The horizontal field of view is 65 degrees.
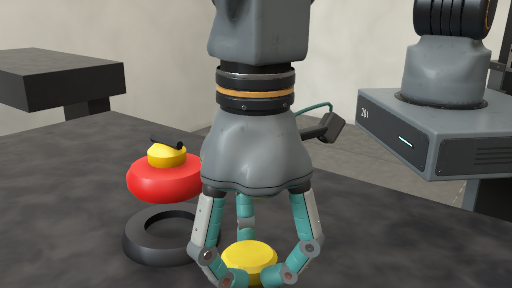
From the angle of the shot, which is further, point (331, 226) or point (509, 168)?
point (509, 168)

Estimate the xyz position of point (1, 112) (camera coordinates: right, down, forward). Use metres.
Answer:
(-1.415, -0.175, 2.250)

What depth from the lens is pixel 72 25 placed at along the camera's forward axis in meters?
2.465

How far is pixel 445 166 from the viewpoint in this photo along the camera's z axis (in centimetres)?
60.0

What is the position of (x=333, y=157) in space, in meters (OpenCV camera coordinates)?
(0.573, 0.100, 2.991)

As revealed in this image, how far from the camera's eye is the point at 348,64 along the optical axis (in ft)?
11.962

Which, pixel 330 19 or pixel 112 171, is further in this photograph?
pixel 330 19

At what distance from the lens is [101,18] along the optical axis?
8.551 feet

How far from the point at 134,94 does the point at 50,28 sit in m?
0.729

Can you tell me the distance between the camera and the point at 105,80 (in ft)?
5.262

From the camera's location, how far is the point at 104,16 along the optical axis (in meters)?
2.620

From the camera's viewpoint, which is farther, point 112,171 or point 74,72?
point 74,72

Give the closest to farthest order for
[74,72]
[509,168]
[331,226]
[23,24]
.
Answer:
[331,226]
[509,168]
[74,72]
[23,24]

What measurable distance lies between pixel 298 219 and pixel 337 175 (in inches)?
12.66

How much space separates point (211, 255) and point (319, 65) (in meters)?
3.665

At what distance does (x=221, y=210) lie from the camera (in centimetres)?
30.6

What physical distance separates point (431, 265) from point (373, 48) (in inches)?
130.02

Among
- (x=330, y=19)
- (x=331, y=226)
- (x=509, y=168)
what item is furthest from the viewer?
(x=330, y=19)

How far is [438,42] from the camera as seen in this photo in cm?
71.4

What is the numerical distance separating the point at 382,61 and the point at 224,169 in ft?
11.249

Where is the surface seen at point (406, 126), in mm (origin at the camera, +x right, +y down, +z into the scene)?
(245, -28, 658)

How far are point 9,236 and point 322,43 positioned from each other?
11.682ft

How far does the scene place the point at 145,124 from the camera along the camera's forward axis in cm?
85.8
